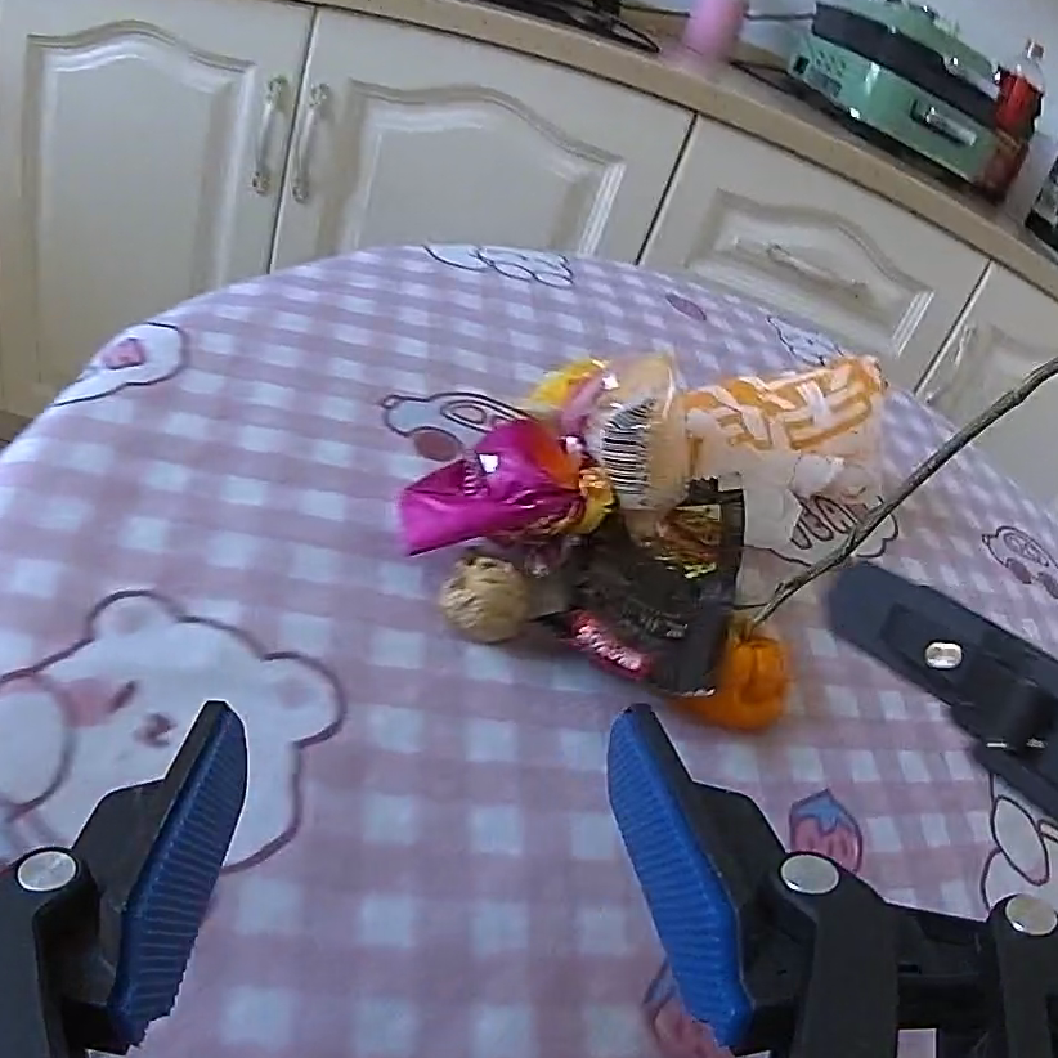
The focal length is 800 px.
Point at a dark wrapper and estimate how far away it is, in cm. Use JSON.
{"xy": [651, 604], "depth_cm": 22.1}
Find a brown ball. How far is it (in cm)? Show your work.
Pixel: (487, 600)
Opposite edges: (451, 577), (525, 623)
Size in the image = √((525 − 451)² + (623 − 577)²) = 87 px
True size ≈ 2.3 cm
Depth = focal length × true size / size in the image = 800 × 2.3 / 87 = 21.1 cm
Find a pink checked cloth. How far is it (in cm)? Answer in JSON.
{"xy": [297, 584], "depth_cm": 21.3}
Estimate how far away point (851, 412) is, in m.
0.279
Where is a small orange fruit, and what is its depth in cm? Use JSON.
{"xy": [748, 687], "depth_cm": 20.8}
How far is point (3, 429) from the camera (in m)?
1.165
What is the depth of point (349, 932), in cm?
14.8
